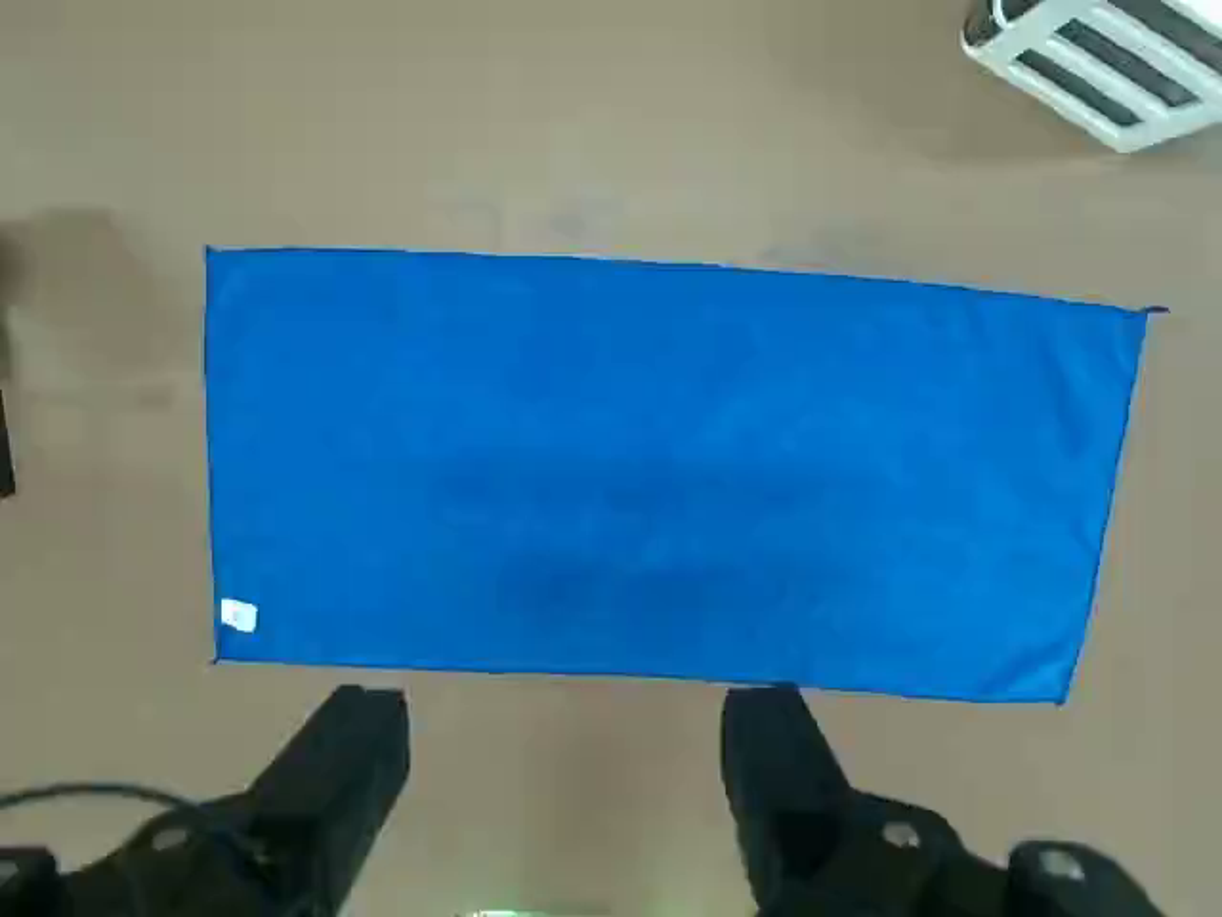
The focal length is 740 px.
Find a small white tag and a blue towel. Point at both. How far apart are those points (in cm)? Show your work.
Small white tag: at (239, 616), depth ~ 62.4 cm
Blue towel: at (569, 467), depth ~ 60.2 cm
Gap in the image plane ~ 31.0 cm
Depth gap = 62.4 - 60.2 = 2.2 cm
Total distance = sqrt(gap in the image plane**2 + depth gap**2) = sqrt(31.0**2 + 2.2**2) = 31.1 cm
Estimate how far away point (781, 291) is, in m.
0.579
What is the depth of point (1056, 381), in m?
0.593
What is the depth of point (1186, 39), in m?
0.454
